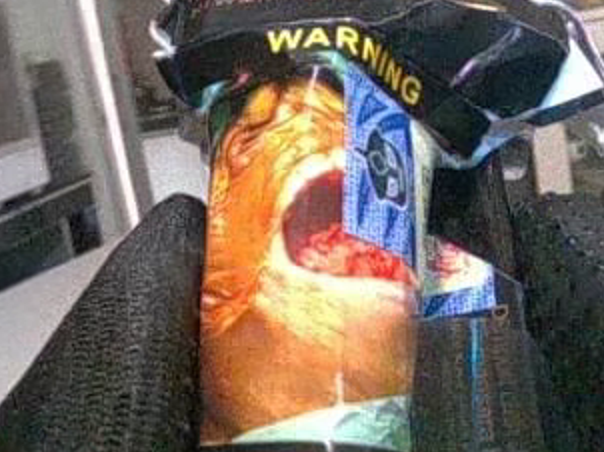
### Is distance camera to the spot at pixel (151, 251) smaller than 20 centimetres? True or false?
True.

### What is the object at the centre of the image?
It is a package bearing a graphic health warning, apparently for tobacco.

### Tell me the distance between the camera and the cigarette pack at (325, 271). Use centimeters. Answer in a sentence.
It's 7.8 centimetres away.

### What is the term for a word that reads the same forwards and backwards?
A palindrome

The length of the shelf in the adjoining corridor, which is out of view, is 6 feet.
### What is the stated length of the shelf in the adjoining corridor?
6 feet

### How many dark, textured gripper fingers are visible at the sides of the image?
Two

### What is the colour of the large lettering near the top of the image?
The large lettering is yellow.

